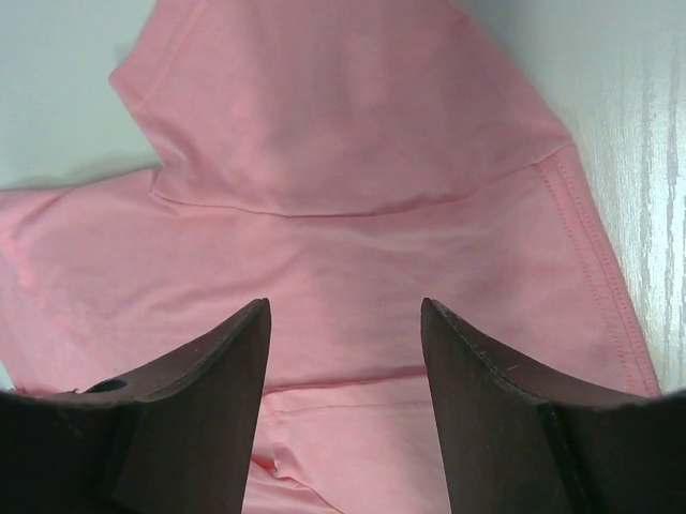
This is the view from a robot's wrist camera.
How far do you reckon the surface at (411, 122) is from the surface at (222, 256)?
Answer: roughly 14.5 cm
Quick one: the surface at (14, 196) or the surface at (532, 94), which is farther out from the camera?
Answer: The surface at (14, 196) is farther.
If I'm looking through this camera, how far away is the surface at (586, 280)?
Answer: The surface at (586, 280) sits about 17.4 cm away.
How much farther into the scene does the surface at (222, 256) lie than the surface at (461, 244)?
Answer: The gap is 7.0 cm.
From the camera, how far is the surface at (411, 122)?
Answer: 18.1 cm.
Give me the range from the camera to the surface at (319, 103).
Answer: 19.6 cm.
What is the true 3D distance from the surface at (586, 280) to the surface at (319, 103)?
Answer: approx 14.1 cm
